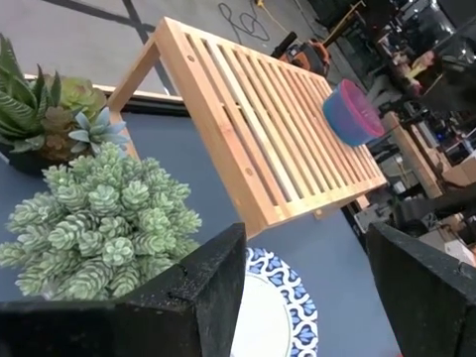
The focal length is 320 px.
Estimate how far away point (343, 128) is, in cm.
53.3
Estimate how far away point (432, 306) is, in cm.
6.9
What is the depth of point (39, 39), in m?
1.39
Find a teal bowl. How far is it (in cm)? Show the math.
Location: (340, 121)
Edge pixels: (332, 91), (371, 140)
Span in pixels = sqrt((371 - 332)^2 + (140 - 91)^2) = 63 px
Actual span ≈ 10.5 cm
Distance = focal length * actual span / span in pixels = 320 * 10.5 / 63 = 53.3 cm
